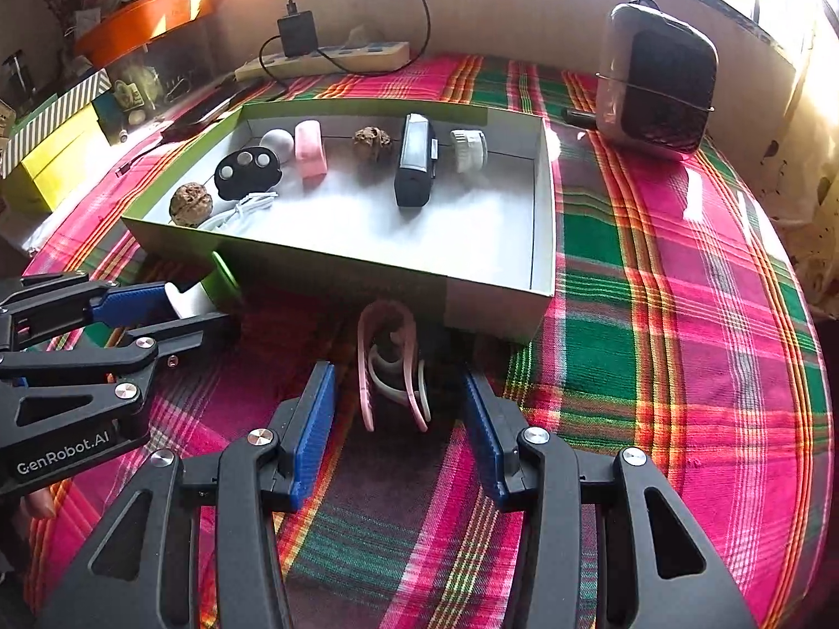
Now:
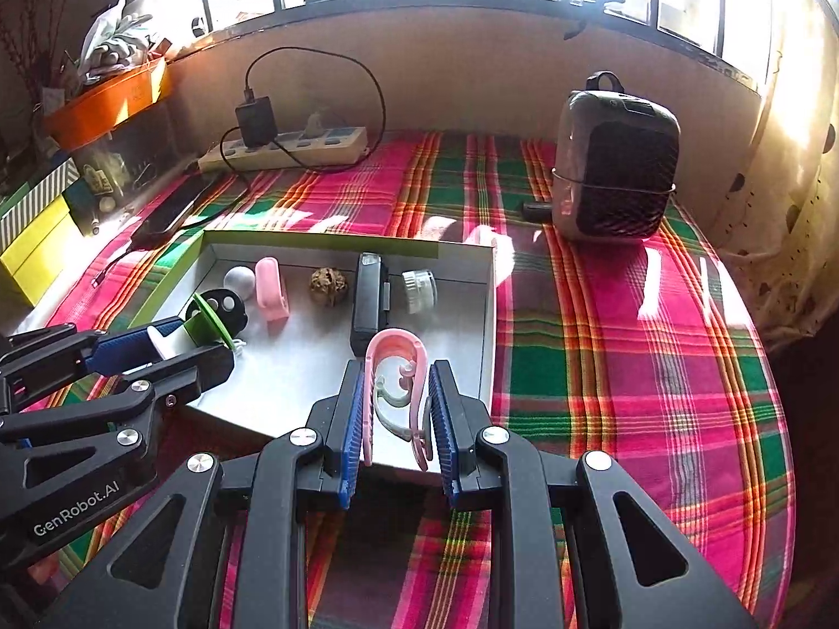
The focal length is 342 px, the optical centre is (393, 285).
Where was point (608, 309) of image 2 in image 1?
[655, 203]
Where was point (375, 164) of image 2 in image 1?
[417, 71]
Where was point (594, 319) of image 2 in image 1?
[642, 207]
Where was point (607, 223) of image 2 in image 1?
[650, 128]
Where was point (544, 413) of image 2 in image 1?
[602, 276]
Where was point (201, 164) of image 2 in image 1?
[238, 74]
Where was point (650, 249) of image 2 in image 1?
[690, 170]
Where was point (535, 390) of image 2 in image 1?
[590, 254]
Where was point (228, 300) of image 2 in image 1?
[263, 157]
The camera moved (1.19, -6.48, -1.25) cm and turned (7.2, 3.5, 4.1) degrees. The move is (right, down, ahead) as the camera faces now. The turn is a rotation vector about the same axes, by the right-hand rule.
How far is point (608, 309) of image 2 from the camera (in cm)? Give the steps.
Same point in image 1: (655, 203)
Lens distortion: too large to triangulate
Estimated depth ≈ 21.6 cm
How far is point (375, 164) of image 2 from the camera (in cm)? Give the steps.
Same point in image 1: (417, 71)
Lens distortion: too large to triangulate
Estimated depth ≈ 40.0 cm
